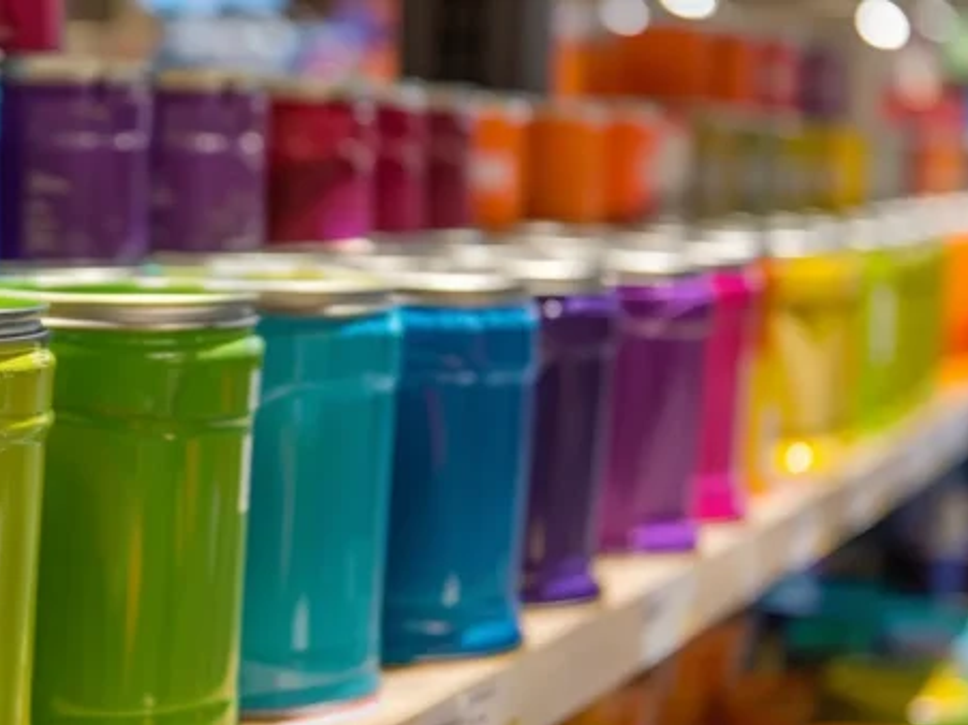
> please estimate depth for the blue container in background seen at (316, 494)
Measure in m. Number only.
1.23
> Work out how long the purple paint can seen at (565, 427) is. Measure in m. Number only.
0.17
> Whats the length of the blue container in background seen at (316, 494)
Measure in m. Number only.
0.18
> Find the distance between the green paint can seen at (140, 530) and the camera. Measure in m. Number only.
1.13
